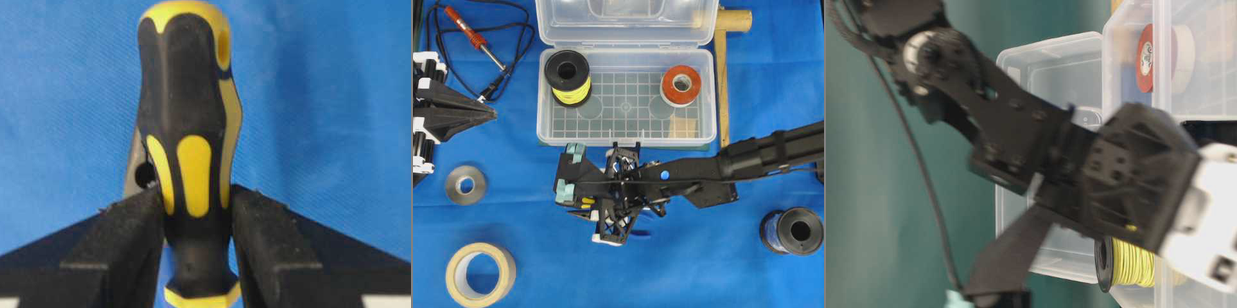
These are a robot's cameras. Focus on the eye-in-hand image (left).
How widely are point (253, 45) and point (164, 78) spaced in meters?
0.090

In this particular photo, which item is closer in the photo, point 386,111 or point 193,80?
point 193,80

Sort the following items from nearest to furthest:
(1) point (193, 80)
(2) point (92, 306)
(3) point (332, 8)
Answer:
(2) point (92, 306) < (1) point (193, 80) < (3) point (332, 8)

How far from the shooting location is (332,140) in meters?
0.204

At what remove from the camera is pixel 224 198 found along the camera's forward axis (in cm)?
13.5

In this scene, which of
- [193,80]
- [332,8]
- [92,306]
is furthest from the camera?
[332,8]

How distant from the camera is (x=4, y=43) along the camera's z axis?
0.219 m

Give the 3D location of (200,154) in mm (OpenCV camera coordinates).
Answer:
(-1, 0, 127)

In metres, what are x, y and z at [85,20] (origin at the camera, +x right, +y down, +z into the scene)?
(-0.046, -0.052, 0.214)

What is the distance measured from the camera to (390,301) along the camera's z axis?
0.259 ft

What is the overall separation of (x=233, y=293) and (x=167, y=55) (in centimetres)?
6.2

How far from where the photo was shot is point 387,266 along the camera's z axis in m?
0.089

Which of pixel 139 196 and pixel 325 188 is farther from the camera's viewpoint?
pixel 325 188

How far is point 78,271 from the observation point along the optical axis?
0.294ft

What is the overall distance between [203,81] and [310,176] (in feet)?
0.313

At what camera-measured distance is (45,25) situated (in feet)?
0.709

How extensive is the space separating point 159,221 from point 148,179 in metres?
0.075

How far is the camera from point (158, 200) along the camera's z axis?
0.138m

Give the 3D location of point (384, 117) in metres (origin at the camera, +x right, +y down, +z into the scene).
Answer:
(0.065, -0.013, 0.201)

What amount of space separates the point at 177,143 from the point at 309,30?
9.8cm

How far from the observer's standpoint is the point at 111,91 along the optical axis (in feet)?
0.704

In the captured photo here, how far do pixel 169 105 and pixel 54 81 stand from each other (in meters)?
0.108

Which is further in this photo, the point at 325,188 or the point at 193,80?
the point at 325,188
